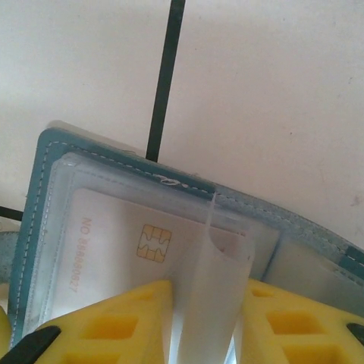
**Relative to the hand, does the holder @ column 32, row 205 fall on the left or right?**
left

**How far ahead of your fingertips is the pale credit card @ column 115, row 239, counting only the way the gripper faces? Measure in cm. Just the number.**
0.6

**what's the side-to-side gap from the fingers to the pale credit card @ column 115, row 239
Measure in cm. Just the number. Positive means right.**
-2.6

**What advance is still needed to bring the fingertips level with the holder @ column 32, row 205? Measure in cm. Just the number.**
1.6

